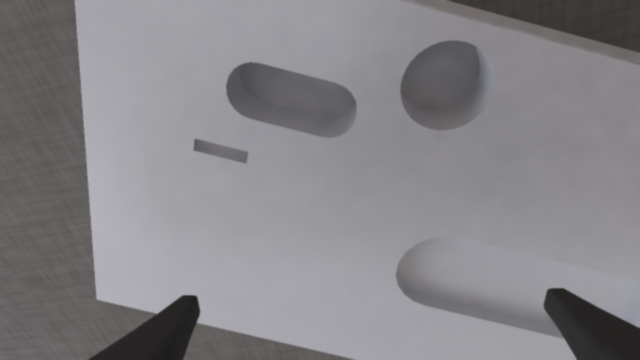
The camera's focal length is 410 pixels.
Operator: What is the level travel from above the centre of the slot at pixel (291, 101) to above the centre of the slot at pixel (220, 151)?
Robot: 0.029 metres
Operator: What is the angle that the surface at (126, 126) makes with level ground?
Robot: 0 deg
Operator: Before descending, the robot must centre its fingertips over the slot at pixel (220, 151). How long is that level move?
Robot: 0.058 metres
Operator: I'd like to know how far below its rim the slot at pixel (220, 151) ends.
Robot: 0.003 metres
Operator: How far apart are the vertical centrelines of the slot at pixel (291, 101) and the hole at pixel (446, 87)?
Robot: 0.044 metres
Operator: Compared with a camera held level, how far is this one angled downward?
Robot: 59 deg
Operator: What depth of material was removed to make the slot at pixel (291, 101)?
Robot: 0.016 metres
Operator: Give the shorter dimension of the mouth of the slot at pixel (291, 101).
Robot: 0.017 metres
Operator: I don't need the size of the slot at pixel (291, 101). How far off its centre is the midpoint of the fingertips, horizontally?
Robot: 0.055 metres
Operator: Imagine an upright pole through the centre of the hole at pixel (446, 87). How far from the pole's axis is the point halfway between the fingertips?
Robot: 0.057 metres
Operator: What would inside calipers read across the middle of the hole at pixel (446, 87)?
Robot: 0.026 metres
